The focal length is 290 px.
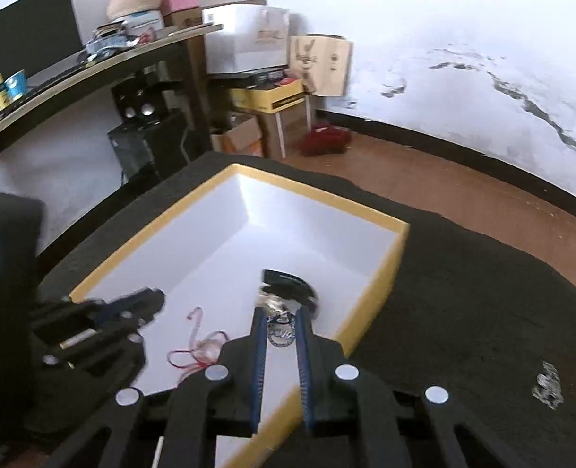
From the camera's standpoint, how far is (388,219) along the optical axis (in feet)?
0.925

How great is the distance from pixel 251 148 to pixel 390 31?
3.109 feet

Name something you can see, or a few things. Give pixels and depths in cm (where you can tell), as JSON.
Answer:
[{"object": "desk", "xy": [72, 81], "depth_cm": 51.6}, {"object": "gold ornament", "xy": [270, 301]}, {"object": "red cord", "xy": [195, 348]}]

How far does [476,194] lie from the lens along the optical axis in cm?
116.9

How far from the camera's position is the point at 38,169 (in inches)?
35.34

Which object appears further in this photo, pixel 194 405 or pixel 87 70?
pixel 87 70

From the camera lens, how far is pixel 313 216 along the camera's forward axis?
0.354 metres

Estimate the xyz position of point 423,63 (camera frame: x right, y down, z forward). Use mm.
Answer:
(678, -862, 1152)

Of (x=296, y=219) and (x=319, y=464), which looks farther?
(x=296, y=219)

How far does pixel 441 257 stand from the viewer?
0.374 meters

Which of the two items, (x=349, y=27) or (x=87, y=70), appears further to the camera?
(x=349, y=27)

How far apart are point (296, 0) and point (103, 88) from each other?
114.9 centimetres

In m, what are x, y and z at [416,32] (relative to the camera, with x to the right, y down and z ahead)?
(0.630, -0.992, 1.064)

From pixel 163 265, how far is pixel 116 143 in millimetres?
1059

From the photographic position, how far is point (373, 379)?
0.073m

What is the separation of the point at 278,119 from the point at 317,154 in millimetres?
301

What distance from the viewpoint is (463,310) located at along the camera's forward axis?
309mm

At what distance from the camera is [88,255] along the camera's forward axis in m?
0.452
